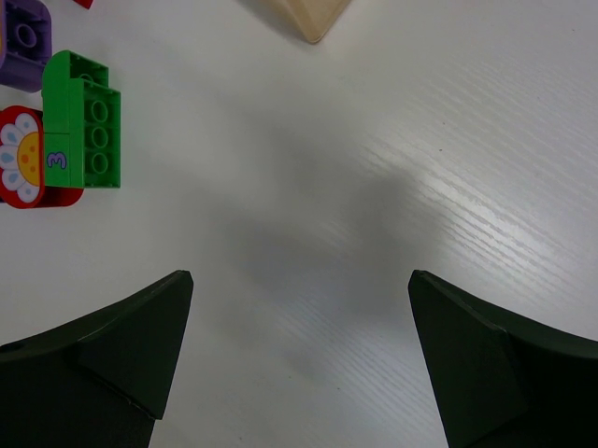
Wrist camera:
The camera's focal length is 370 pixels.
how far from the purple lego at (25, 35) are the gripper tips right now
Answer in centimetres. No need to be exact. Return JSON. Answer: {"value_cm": 23}
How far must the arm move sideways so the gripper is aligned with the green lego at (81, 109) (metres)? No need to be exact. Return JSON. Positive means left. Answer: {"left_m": 0.13}
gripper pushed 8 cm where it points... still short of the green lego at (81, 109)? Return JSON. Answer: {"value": true}
